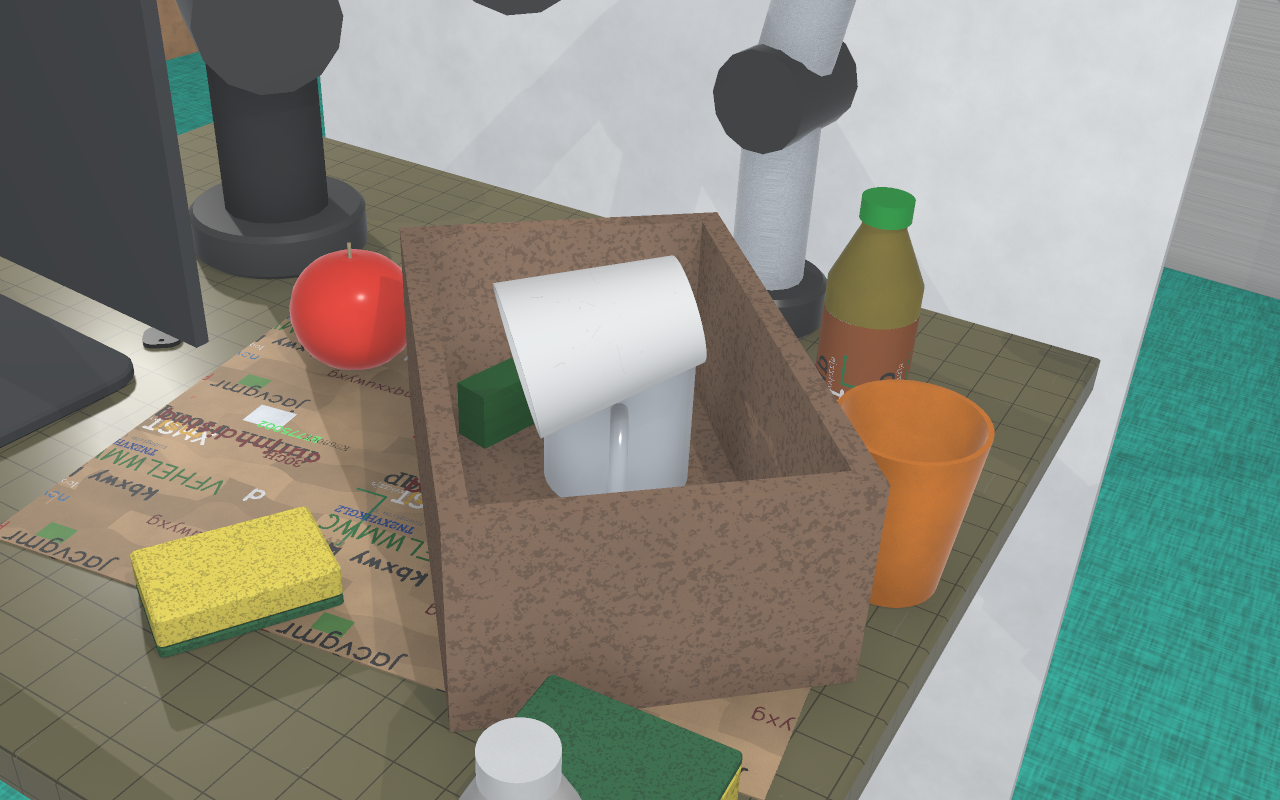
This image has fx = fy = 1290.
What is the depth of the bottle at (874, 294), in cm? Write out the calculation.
Actual span: about 5.4 cm
Opposite edges: (826, 288), (921, 301)
Span in pixels = sqrt((921 - 826)^2 + (301 - 288)^2) = 96 px
Distance from the camera = focal length * actual span / span in pixels = 1290 * 5.4 / 96 = 72.6 cm
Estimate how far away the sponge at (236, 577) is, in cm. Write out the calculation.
Actual span: about 9.4 cm
Opposite edges: (143, 606), (330, 549)
Span in pixels = sqrt((330 - 143)^2 + (606 - 549)^2) = 195 px
Distance from the camera = focal length * actual span / span in pixels = 1290 * 9.4 / 195 = 62.2 cm
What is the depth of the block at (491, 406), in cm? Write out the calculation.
Actual span: about 4.3 cm
Opposite edges: (476, 374), (505, 437)
Span in pixels = sqrt((505 - 476)^2 + (437 - 374)^2) = 69 px
Distance from the camera = focal length * actual span / span in pixels = 1290 * 4.3 / 69 = 80.4 cm
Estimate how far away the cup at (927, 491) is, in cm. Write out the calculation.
Actual span: about 10.4 cm
Opposite edges: (910, 380), (941, 574)
Span in pixels = sqrt((941 - 910)^2 + (574 - 380)^2) = 196 px
Distance from the camera = focal length * actual span / span in pixels = 1290 * 10.4 / 196 = 68.4 cm
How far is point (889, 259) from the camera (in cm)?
72.7
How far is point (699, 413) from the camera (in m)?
0.840
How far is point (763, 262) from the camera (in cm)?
91.5
